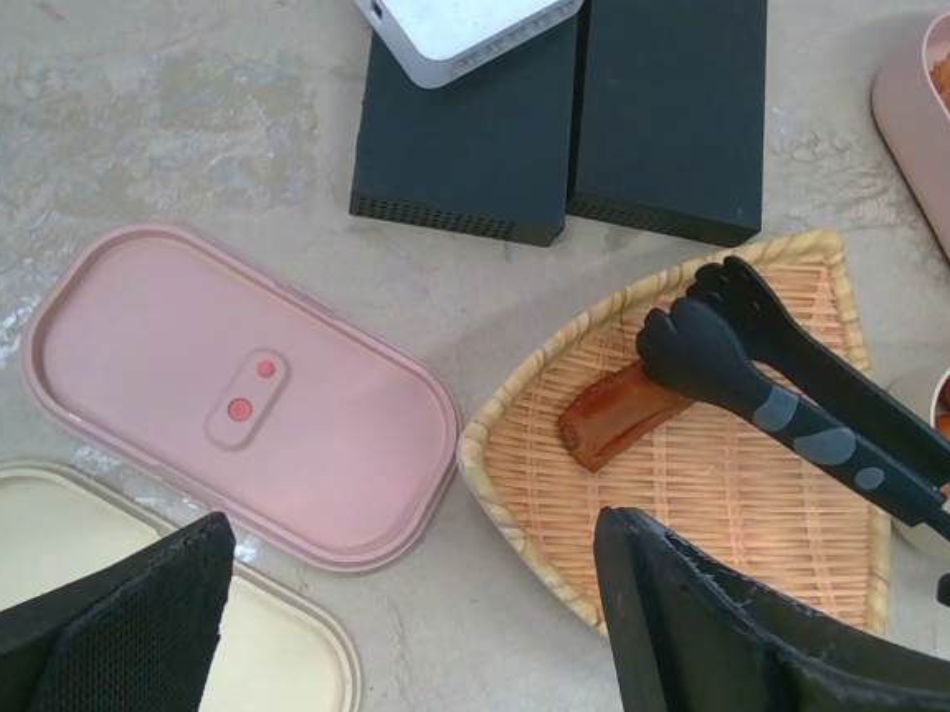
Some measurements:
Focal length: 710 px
Input: To reach the pink lid seen at (197,367), which way would the food seen at (625,405) need to slide across the image, right or left?
Output: Left.
Input: With the gripper fingers opening to 20 cm, is the pink lid seen at (197,367) too wide to fit between them?
Output: No.
